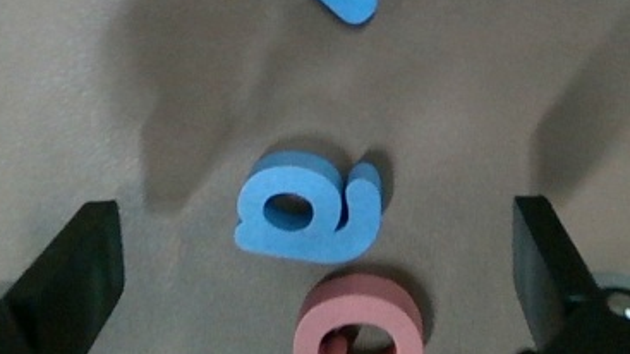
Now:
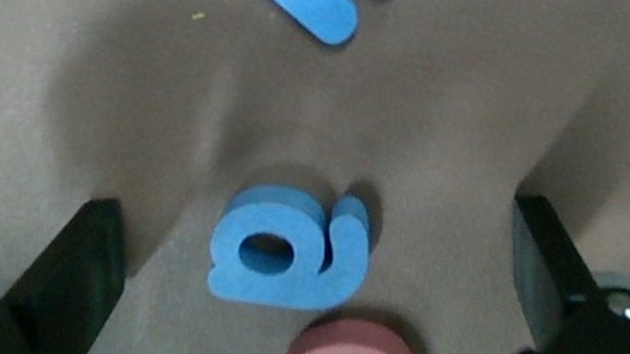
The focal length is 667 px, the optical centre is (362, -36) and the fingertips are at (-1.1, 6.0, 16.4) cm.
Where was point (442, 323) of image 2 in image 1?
[445, 280]
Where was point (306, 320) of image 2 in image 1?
[322, 272]
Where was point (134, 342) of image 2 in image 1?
[164, 290]
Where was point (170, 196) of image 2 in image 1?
[201, 158]
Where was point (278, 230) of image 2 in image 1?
[299, 191]
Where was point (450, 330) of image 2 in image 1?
[452, 286]
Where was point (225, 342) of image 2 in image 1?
[248, 291]
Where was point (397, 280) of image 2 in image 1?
[405, 239]
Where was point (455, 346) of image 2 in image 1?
[456, 300]
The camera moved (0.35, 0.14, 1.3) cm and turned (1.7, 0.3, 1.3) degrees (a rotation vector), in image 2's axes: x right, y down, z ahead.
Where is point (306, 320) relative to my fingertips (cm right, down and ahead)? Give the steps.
In image 1: (322, 272)
Lens distortion: small
Corrected for the turn = (322, 272) rotated by (-1.7, -0.3, -1.3) degrees = (325, 297)
Shift in y = 297 - 320 = -23 px
Pixels from centre = 297 - (-36) = 333 px
Depth = (focal length * move down - pixels from centre * move ahead) / shift = (667 * 0.14 - 333 * 1.3) / (-23) = (93.38 - 432.9) / (-23) = -339.52 / (-23) = 14.8 cm
Right of the camera = (x - centre x) * depth / focal length = (306 - 362) * 14.8 / 667 = -1.2 cm
Down from the camera = (y - centre y) * depth / focal length = (320 - (-36)) * 14.8 / 667 = 7.9 cm
Offset = (right, down, depth) - fingertips = (-1.2, 7.9, 14.8) - (-1.1, 6.0, 16.4) = (-0.1, 1.9, -1.6) cm
Between the fingers? maybe
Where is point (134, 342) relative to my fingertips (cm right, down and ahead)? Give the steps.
In image 1: (164, 290)
Lens distortion: small
Corrected for the turn = (164, 290) rotated by (-1.7, -0.3, -1.3) degrees = (165, 320)
Shift in x = 165 - 134 = 31 px
Pixels from centre = 165 - 362 = -197 px
Depth = (focal length * move right - pixels from centre * move ahead) / shift = (667 * 0.35 - (-197) * 1.3) / 31 = (233.45 - (-256.1)) / 31 = 489.55 / 31 = 15.8 cm
Right of the camera: about -5.5 cm
Down from the camera: about 9.1 cm
Offset = (right, down, depth) - fingertips = (-5.5, 9.1, 15.8) - (-1.1, 6.0, 16.4) = (-4.4, 3.1, -0.6) cm
Between the fingers? no
